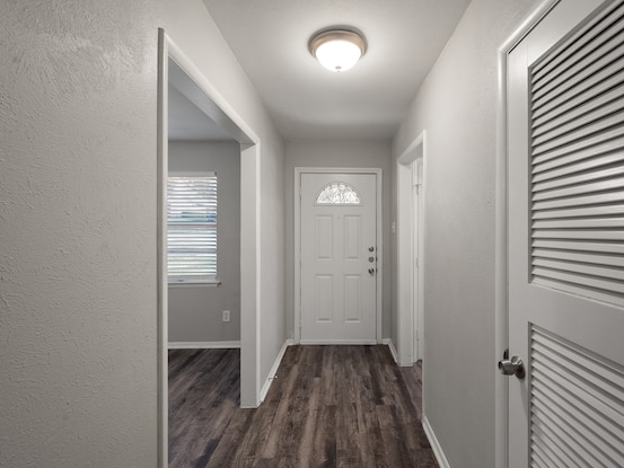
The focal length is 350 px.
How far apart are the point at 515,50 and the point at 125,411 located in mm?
1678

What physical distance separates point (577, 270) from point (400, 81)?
1960mm

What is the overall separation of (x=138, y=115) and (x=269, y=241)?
2.09m

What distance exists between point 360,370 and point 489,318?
2166 millimetres

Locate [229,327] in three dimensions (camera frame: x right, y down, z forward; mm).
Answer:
(-953, 1091, 4103)

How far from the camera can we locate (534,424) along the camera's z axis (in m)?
1.05

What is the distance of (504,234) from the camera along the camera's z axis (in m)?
1.21

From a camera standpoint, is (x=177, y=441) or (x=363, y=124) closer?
(x=177, y=441)

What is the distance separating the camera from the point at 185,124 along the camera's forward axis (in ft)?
11.4

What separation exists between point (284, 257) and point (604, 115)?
3.42m

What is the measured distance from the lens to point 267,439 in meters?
2.21

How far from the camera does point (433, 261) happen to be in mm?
2185

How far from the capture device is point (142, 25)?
1124 mm

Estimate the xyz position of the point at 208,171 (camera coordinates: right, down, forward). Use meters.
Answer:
(-1.19, -0.72, 4.08)

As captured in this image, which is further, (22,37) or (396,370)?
(396,370)

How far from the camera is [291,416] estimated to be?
2473mm

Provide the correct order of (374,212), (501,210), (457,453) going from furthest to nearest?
(374,212), (457,453), (501,210)

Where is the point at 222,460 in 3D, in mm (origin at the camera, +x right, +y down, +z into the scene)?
(-507, 1299, 2017)

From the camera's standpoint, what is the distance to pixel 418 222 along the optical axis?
353 centimetres

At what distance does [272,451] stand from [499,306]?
1620 millimetres

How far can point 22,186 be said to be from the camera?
71 cm

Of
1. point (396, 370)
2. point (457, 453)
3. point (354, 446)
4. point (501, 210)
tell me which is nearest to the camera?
point (501, 210)

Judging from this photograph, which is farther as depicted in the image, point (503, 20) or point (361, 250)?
point (361, 250)
